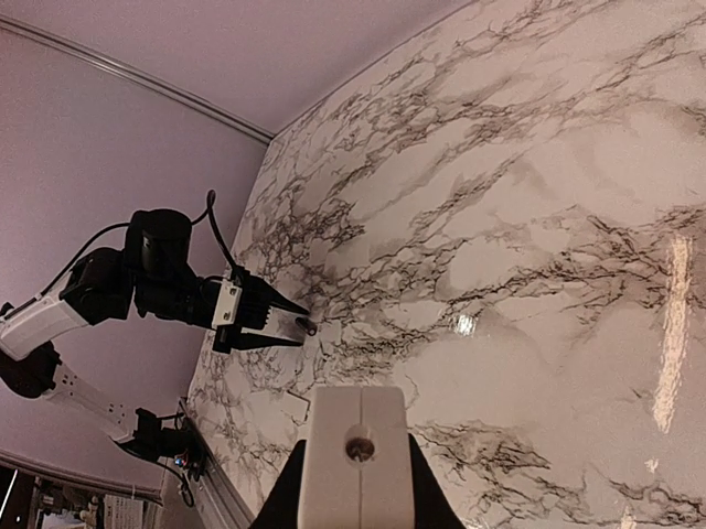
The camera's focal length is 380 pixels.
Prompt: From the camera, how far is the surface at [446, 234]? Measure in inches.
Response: It's roughly 12.6 inches from the lens.

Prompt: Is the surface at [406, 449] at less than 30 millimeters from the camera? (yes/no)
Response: no

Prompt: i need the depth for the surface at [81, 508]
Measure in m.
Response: That's 0.943 meters.

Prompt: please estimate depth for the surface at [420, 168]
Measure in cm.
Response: Close to 38.1 centimeters.

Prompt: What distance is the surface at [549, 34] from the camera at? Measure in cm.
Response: Depth: 27.8 centimeters.

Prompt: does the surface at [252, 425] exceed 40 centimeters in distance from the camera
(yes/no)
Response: yes

